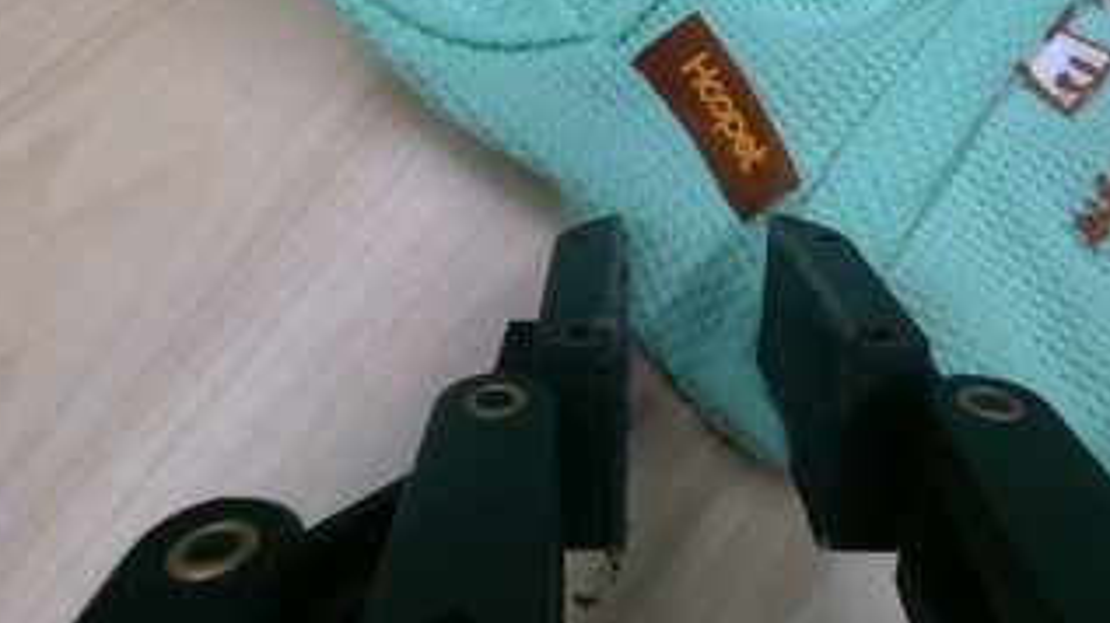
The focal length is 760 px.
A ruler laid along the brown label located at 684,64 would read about 0.028 metres.
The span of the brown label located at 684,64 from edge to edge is 0.010 metres.
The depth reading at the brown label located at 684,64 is 0.104 metres.
